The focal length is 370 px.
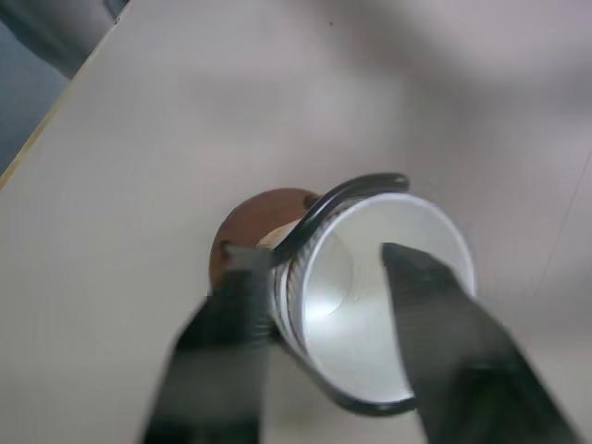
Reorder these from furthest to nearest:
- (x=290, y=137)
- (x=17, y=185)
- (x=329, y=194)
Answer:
(x=290, y=137)
(x=17, y=185)
(x=329, y=194)

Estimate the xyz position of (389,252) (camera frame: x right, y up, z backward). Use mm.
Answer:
(25, -8, -91)

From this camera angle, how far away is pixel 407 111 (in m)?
0.284

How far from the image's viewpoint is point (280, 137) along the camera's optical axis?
0.252m

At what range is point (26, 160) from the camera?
0.681ft

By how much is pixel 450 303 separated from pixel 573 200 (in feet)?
1.194

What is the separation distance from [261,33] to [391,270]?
219 millimetres

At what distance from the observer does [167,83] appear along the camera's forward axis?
230 millimetres

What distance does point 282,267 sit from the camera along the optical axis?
0.390 ft

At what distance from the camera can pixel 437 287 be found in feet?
0.240

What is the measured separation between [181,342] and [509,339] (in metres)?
0.059

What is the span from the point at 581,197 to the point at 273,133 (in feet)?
1.016

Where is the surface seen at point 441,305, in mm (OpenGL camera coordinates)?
(29, -16, -70)

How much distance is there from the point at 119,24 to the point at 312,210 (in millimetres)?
197

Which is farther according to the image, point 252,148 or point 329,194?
point 252,148

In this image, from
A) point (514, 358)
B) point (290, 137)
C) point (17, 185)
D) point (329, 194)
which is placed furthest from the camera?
point (290, 137)

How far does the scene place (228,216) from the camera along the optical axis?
0.780 ft

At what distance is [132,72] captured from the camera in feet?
0.736

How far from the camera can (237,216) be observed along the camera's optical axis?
238 mm

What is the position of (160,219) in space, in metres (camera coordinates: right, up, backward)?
(-0.081, 0.001, -0.226)

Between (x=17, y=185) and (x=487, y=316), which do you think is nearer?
(x=487, y=316)

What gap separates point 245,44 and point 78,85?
0.108 m
